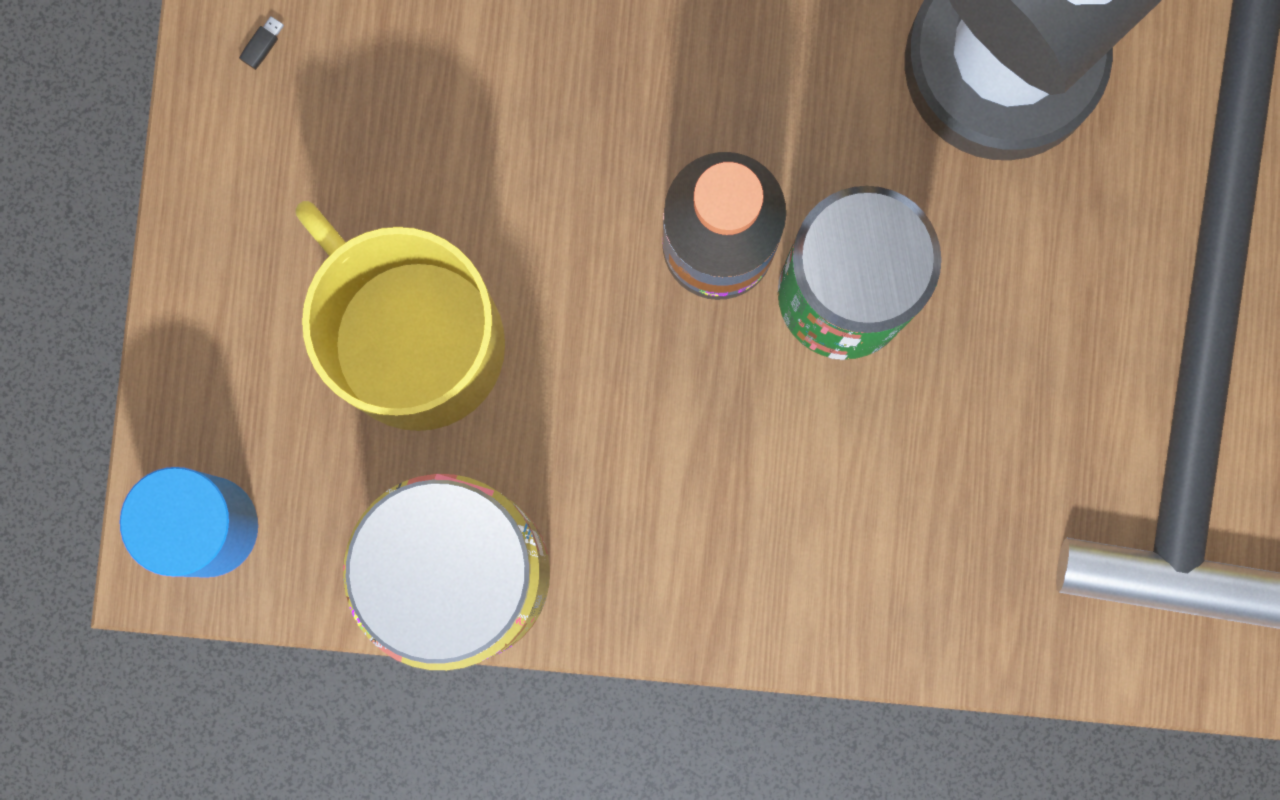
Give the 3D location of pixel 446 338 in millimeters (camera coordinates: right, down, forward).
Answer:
(-96, -30, 1097)

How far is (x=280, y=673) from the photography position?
1989 mm

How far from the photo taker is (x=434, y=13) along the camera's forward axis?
3.659 ft

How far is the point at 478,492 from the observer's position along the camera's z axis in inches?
37.67

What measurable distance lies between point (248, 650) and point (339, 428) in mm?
940

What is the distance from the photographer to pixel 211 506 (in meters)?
1.01

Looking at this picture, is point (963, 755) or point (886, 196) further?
point (963, 755)

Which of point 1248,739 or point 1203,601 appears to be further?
point 1248,739

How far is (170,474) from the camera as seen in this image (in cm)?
101.6

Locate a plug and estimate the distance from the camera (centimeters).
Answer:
[261,43], 110.7 centimeters

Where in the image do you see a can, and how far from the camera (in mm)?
[858,272], 980 mm

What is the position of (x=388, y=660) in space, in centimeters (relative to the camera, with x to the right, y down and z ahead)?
(-22.6, 23.4, 198.9)

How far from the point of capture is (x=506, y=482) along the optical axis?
3.592 feet

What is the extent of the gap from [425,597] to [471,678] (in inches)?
41.35

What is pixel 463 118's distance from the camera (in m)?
1.11

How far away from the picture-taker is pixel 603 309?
43.40 inches

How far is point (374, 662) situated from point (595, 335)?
95.2 centimetres

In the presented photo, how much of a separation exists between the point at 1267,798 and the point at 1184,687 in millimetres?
963

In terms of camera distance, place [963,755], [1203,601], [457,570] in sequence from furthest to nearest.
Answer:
[963,755] > [1203,601] > [457,570]
